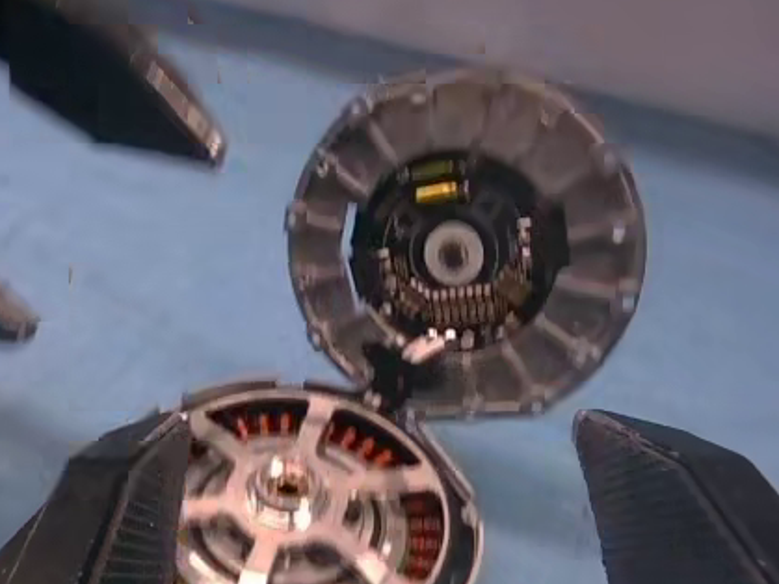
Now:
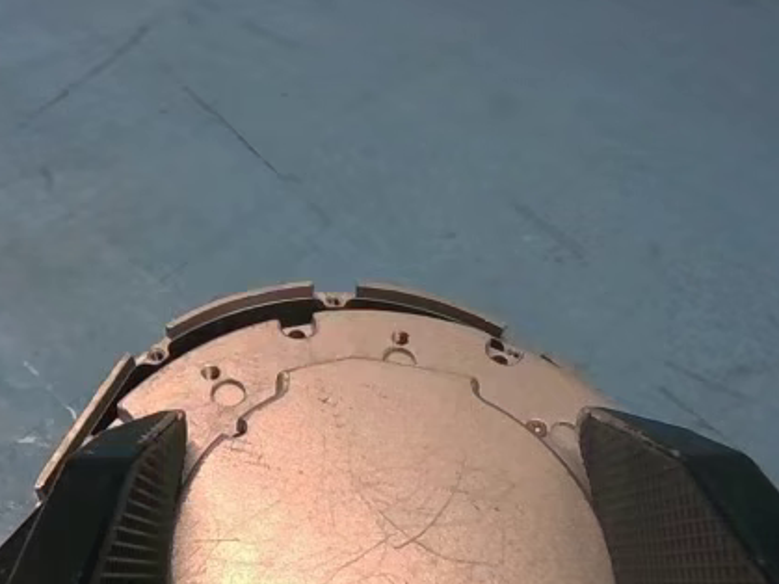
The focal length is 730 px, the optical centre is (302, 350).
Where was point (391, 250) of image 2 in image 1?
[258, 375]
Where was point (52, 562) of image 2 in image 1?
on the gripper
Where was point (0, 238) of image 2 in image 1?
out of view
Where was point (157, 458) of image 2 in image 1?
on the gripper
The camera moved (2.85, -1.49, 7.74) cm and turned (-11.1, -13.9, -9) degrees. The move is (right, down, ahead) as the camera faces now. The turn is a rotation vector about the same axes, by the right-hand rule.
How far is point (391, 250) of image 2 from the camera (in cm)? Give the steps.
Match in image 1: (258, 375)
Lens distortion: small
Corrected for the turn = (258, 375) rotated by (11.1, 13.9, 9) degrees = (445, 239)
Shift in x = 445 - 391 = 54 px
Pixels from centre = 445 - 302 = 143 px
Depth = (focal length × move right - pixels from centre × move ahead) / shift = (730 × 2.85 - 143 × 7.74) / 54 = (2080.5 - 1106.82) / 54 = 973.68 / 54 = 18.0 cm
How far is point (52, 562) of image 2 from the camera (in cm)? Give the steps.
Match in image 1: it moves with the camera, so can't triangulate
Depth by eye ≈ 6.7 cm
